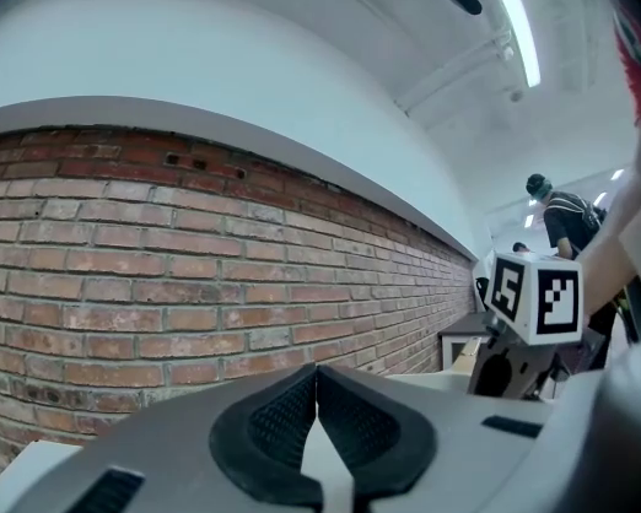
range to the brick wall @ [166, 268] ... 34 cm
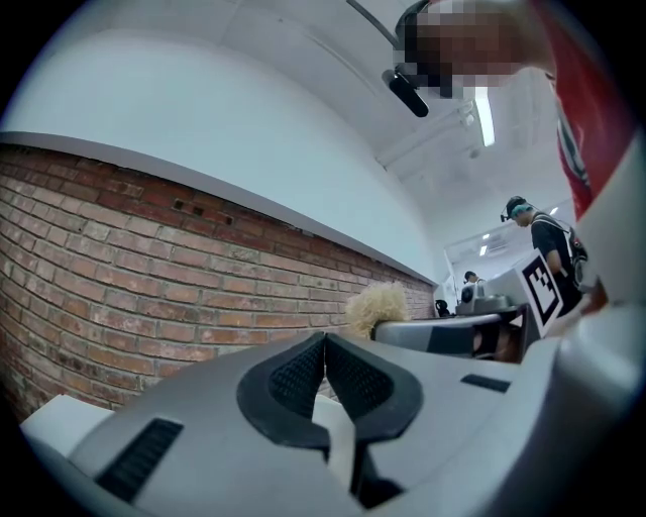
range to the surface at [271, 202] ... 53 cm
